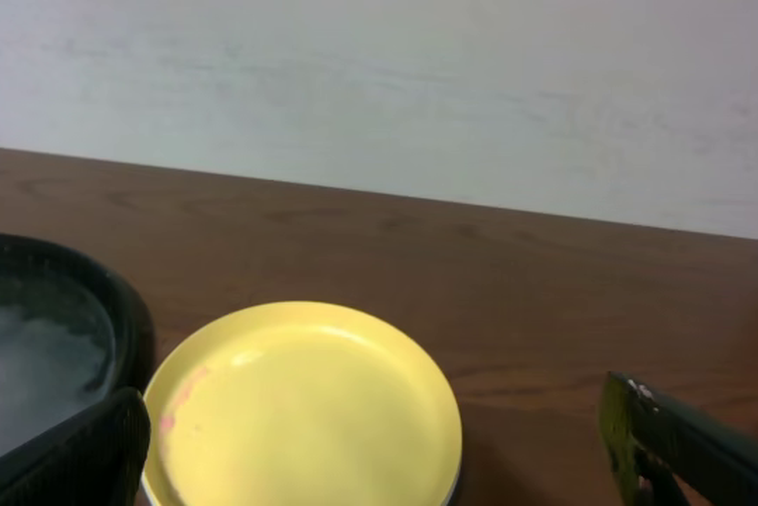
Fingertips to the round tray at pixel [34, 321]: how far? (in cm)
35 centimetres

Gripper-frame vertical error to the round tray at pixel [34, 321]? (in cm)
12 centimetres down

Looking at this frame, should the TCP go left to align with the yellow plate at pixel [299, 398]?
yes

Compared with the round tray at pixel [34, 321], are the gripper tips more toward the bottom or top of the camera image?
bottom

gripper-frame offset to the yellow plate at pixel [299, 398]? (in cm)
4 centimetres to the left; 14 centimetres down; 16 centimetres forward

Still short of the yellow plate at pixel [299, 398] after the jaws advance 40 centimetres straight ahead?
no

